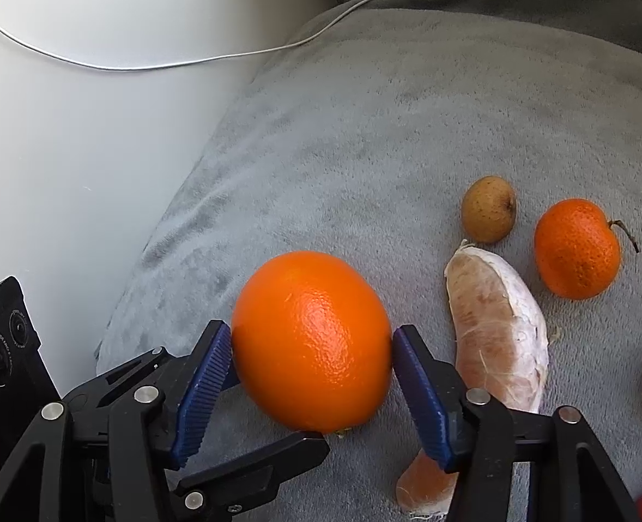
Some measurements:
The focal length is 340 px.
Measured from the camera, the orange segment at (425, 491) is 10 cm away.
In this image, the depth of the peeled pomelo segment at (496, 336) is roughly 10 cm.
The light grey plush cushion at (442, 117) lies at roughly 16 cm from the camera.
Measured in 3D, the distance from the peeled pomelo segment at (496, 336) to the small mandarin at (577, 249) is 4 cm.
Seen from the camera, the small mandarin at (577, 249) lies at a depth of 9 cm.
